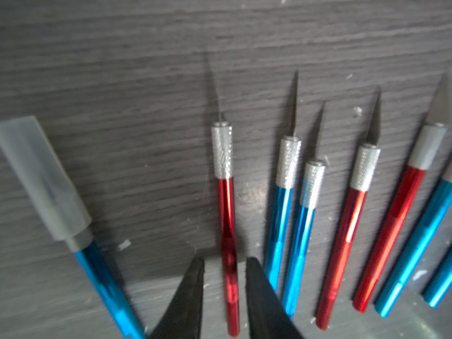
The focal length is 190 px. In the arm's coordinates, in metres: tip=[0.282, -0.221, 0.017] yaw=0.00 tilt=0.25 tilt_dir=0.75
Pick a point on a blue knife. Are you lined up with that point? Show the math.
Blue knife: pixel (105, 281)
Where the gripper would land: (221, 270)
Error right in the image ≈ -0.052 m
Error up in the image ≈ 0.007 m (measured in the arm's xy plane; from this camera angle, the point appears below the landing spot)
Image right, in the arm's axes = (cos(yaw), sin(yaw)) = (cos(0.00), sin(0.00)) = (1.000, 0.000)
Image up, in the arm's axes = (-sin(yaw), cos(yaw)) = (0.000, 1.000)
Move = error right × image right + error up × image up = -0.052 × (1.000, 0.000) + 0.007 × (0.000, 1.000) = (-0.052, 0.007) m
Target = tip + move = (0.282, -0.221) + (-0.052, 0.007) = (0.230, -0.214) m
Length of the move = √((-0.052)² + 0.007²) = 0.052 m
Lined up (within 0.02 m)? 0.052 ≥ 0.02, so no
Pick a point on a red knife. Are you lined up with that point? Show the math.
Red knife: pixel (228, 235)
Where the gripper would land: (221, 270)
Error right in the image ≈ 0.002 m
Error up in the image ≈ 0.022 m
Image right, in the arm's axes = (cos(yaw), sin(yaw)) = (cos(0.00), sin(0.00)) = (1.000, 0.000)
Image up, in the arm's axes = (-sin(yaw), cos(yaw)) = (0.000, 1.000)
Move = error right × image right + error up × image up = 0.002 × (1.000, 0.000) + 0.022 × (0.000, 1.000) = (0.002, 0.022) m
Target = tip + move = (0.282, -0.221) + (0.002, 0.022) = (0.284, -0.199) m
Length of the move = √(0.002² + 0.022²) = 0.022 m
Lined up (within 0.02 m)? 0.022 ≥ 0.02, so no
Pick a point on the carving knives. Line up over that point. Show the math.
Carving knives: pixel (352, 223)
Where the gripper would land: (221, 270)
Error right in the image ≈ 0.067 m
Error up in the image ≈ 0.020 m
Image right, in the arm's axes = (cos(yaw), sin(yaw)) = (cos(0.00), sin(0.00)) = (1.000, 0.000)
Image up, in the arm's axes = (-sin(yaw), cos(yaw)) = (0.000, 1.000)
Move = error right × image right + error up × image up = 0.067 × (1.000, 0.000) + 0.020 × (0.000, 1.000) = (0.067, 0.020) m
Target = tip + move = (0.282, -0.221) + (0.067, 0.020) = (0.349, -0.201) m
Length of the move = √(0.067² + 0.020²) = 0.070 m
Already lined up (within 0.02 m)? 0.070 ≥ 0.02, so no
